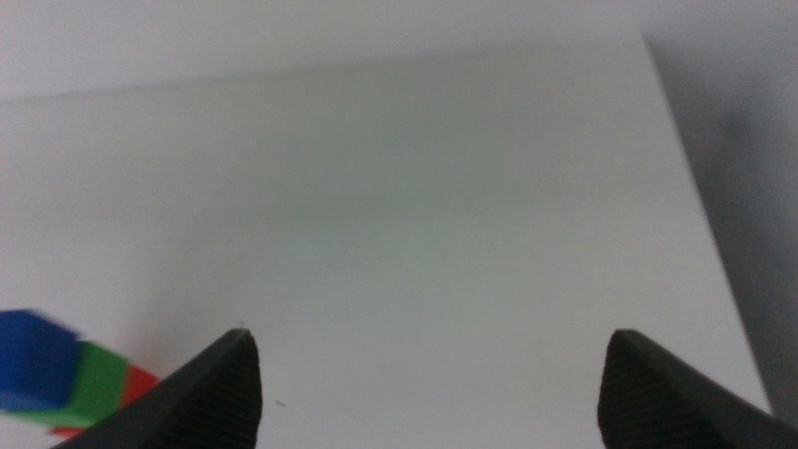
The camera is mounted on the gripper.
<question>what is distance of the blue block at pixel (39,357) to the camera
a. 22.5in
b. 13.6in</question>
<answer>b</answer>
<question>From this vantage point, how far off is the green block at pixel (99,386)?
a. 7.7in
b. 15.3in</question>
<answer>b</answer>
